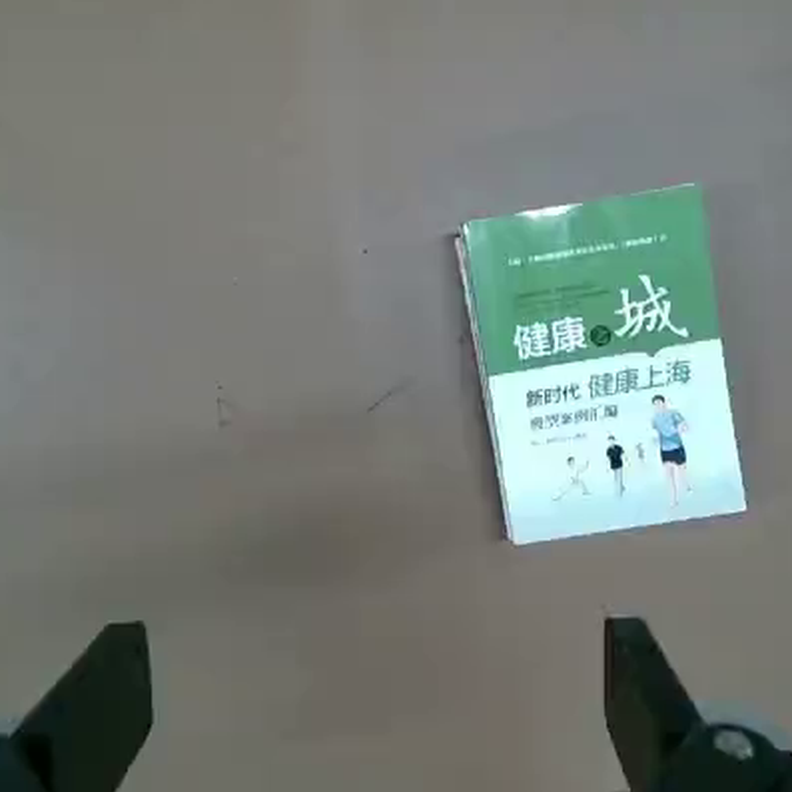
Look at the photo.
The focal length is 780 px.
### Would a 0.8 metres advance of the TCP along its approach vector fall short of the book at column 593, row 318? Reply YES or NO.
NO

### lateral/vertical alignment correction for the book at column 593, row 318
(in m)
0.128 metres to the right and 0.032 metres up

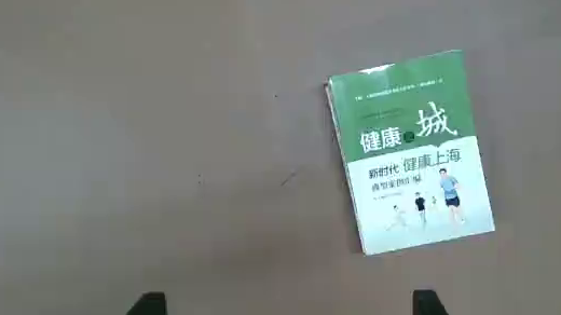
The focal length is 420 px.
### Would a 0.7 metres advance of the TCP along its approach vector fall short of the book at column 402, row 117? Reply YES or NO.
NO

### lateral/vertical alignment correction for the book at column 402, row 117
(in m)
0.119 metres to the right and 0.048 metres up

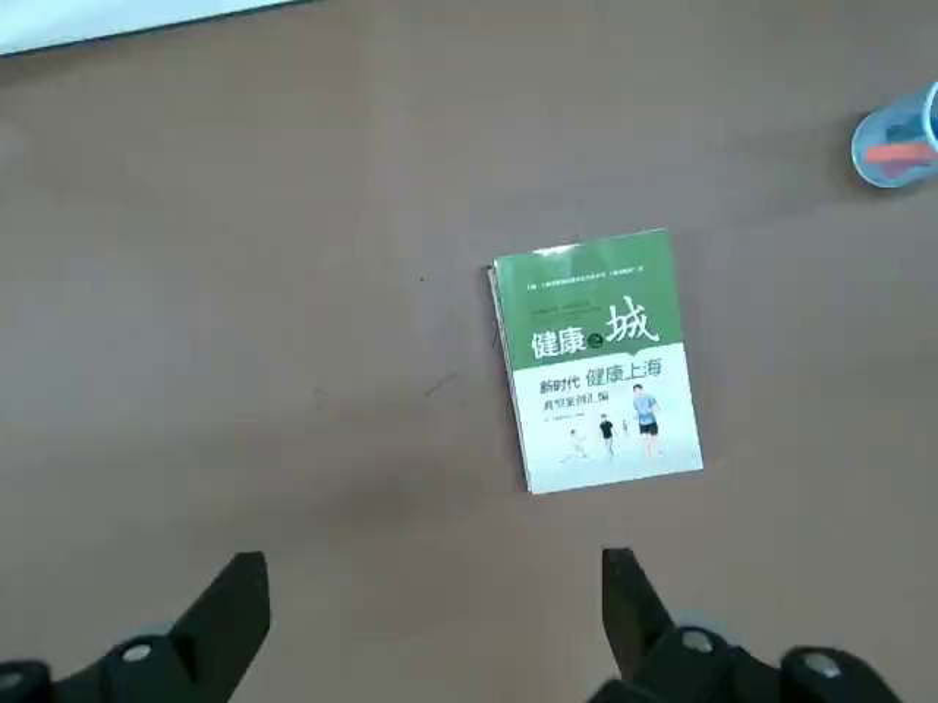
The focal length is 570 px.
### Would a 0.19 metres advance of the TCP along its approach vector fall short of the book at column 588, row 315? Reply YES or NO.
YES

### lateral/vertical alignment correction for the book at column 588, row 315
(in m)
0.122 metres to the right and 0.045 metres up

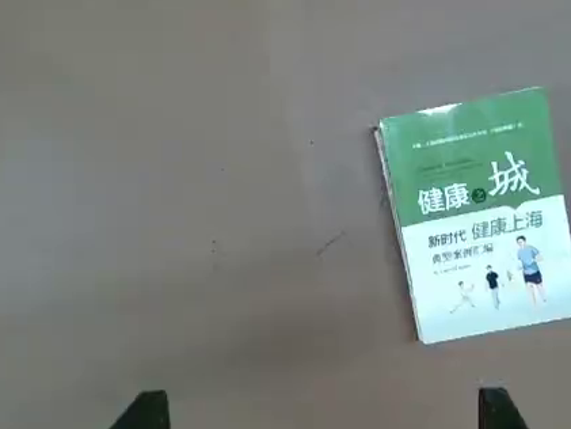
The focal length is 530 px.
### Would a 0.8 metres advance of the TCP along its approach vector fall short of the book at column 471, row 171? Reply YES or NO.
NO

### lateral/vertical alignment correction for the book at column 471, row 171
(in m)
0.124 metres to the right and 0.046 metres up

